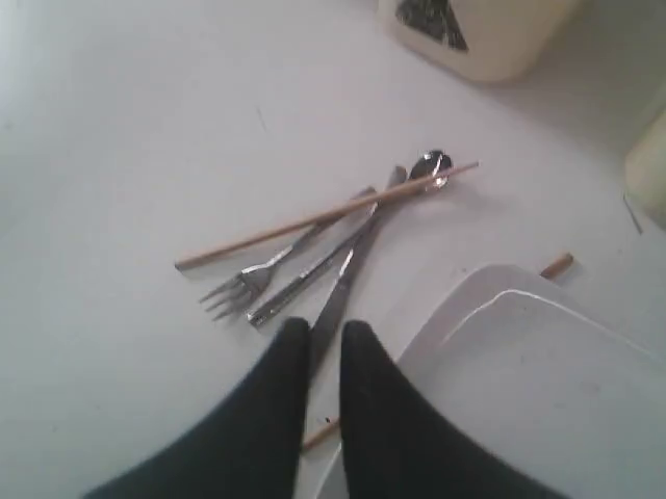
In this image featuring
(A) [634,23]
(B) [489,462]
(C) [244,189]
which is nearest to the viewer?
(B) [489,462]

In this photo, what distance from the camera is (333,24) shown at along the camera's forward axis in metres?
0.507

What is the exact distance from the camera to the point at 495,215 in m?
0.403

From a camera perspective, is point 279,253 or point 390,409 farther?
point 279,253

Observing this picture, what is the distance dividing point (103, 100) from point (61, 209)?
11.1 cm

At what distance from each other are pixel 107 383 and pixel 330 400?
15.0 cm

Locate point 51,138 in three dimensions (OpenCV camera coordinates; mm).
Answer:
(-237, -76, 438)

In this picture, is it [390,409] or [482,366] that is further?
[482,366]

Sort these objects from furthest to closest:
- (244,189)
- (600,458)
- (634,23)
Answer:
(634,23)
(244,189)
(600,458)

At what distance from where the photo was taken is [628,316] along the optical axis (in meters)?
0.363

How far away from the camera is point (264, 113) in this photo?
45.2cm

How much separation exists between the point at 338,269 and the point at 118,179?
0.196 metres

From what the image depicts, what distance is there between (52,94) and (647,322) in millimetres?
514

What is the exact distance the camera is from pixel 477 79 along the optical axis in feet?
1.513

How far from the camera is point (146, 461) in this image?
31.0cm

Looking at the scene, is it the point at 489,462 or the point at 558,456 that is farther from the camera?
the point at 558,456

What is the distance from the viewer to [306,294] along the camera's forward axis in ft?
1.220

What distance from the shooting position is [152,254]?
389 mm

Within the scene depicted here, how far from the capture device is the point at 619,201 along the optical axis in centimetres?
40.9

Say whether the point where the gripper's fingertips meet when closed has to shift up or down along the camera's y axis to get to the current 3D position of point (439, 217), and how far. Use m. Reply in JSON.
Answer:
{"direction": "up", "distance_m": 0.041}

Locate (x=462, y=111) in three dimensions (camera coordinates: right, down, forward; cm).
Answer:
(11.5, -10.4, 45.4)

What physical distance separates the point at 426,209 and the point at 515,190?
0.247ft

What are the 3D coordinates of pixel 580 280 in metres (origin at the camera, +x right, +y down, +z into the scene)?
(0.181, 0.037, 0.377)

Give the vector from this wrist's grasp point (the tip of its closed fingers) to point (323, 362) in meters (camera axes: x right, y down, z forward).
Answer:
(-0.005, 0.059, 0.230)

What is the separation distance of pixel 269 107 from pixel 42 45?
229 mm

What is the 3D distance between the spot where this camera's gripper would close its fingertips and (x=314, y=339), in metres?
0.242

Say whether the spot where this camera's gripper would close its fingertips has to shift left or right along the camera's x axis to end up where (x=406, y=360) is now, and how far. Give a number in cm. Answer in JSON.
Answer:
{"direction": "right", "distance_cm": 5.1}
